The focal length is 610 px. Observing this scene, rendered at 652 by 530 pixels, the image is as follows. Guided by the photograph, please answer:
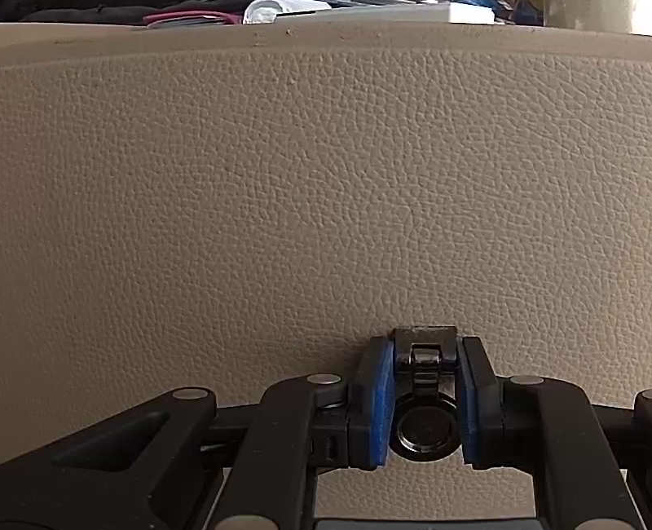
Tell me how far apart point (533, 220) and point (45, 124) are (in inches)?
4.99

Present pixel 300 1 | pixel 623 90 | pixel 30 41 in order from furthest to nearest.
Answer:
pixel 300 1, pixel 30 41, pixel 623 90

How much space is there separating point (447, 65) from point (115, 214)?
9.1 centimetres

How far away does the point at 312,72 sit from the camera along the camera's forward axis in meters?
0.13

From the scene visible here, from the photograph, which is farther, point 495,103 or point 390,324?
point 390,324

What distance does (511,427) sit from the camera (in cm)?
9.1

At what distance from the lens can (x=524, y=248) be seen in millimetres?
138

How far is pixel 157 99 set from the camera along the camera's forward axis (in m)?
0.14

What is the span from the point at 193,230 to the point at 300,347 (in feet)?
0.13

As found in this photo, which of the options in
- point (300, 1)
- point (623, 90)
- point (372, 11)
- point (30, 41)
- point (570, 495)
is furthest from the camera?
point (300, 1)

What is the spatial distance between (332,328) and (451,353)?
0.03 metres

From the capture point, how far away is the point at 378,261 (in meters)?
0.14

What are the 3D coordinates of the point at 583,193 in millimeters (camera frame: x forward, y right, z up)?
(131, 59, 16)

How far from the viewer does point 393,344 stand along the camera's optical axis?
0.14 meters

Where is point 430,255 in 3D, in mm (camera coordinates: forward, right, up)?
(142, 25, 2)

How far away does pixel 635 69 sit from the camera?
120 mm

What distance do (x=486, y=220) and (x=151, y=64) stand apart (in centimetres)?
8.8

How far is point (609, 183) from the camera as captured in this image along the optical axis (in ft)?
0.42

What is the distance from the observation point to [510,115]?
0.13 metres

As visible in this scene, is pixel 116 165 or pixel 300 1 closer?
pixel 116 165

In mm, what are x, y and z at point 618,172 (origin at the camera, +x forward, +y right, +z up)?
(128, 68, 21)

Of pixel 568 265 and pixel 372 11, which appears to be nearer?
pixel 568 265

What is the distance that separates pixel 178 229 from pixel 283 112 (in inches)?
1.57
